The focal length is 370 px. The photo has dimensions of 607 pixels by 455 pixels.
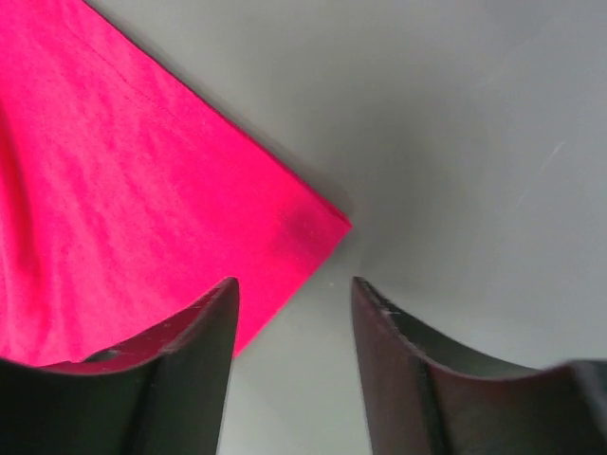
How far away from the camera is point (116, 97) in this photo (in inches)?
6.91

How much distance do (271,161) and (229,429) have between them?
0.502 feet

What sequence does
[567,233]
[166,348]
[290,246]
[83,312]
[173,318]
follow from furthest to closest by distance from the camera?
[83,312], [290,246], [567,233], [173,318], [166,348]

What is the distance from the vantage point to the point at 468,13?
119mm

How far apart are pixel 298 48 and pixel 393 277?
9.7cm

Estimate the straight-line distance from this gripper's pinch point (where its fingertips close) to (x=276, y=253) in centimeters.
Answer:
2.2

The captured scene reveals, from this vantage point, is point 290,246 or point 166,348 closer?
point 166,348

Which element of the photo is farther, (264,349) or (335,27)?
(264,349)

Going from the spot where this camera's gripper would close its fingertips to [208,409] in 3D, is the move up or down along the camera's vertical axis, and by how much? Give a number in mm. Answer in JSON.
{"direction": "down", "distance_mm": 25}

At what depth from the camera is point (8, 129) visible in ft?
0.660

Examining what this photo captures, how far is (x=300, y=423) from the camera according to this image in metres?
0.188

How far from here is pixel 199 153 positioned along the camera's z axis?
0.548ft

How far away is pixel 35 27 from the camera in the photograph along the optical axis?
0.588 feet

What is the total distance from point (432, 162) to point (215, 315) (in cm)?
9.1

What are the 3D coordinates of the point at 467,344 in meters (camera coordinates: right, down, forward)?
(0.065, 0.045, 0.147)

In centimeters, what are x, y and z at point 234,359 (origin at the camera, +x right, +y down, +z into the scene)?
(-3.6, 6.7, 19.2)

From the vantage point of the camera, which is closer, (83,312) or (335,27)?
(335,27)

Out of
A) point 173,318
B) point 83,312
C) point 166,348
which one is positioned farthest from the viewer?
point 83,312

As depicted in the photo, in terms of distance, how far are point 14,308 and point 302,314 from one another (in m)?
0.189

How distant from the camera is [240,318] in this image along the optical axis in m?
0.184

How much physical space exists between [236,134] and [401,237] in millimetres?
81

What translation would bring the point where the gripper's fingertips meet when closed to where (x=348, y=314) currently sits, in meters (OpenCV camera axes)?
(0.023, 0.016, 0.013)

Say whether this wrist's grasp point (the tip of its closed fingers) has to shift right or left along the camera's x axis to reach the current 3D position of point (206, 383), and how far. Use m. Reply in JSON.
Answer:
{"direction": "left", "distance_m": 0.020}

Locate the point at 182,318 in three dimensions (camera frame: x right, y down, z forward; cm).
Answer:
(-3.1, 2.3, 9.6)

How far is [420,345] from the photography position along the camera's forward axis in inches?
3.14

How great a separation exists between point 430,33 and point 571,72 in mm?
45

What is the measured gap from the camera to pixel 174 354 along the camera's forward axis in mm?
72
